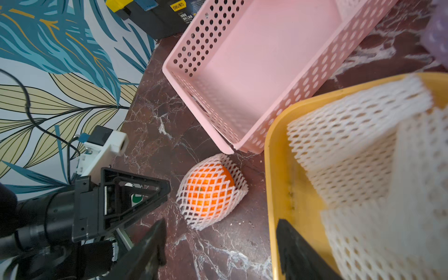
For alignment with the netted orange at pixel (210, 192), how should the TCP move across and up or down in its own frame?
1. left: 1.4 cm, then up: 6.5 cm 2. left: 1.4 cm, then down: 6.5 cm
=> 2
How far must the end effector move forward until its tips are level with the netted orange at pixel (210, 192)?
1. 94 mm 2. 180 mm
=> 1
